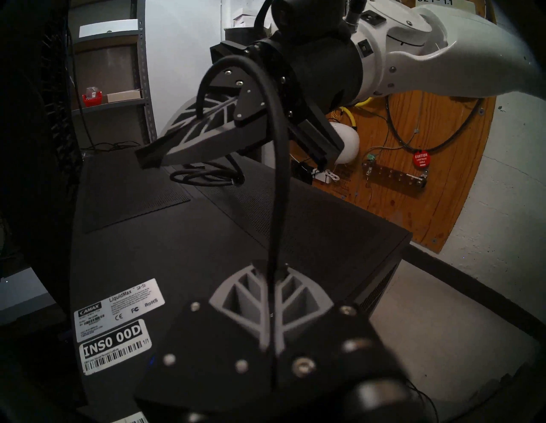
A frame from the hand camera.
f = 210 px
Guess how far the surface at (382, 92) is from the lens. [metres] ~0.204 m
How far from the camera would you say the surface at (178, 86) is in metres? ~1.425 m
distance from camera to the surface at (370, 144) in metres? ~1.057 m
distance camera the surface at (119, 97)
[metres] ~1.012 m
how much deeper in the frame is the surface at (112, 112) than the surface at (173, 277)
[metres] ~1.023 m
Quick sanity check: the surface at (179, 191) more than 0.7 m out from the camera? no
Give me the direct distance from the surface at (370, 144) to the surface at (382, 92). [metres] ~0.970 m
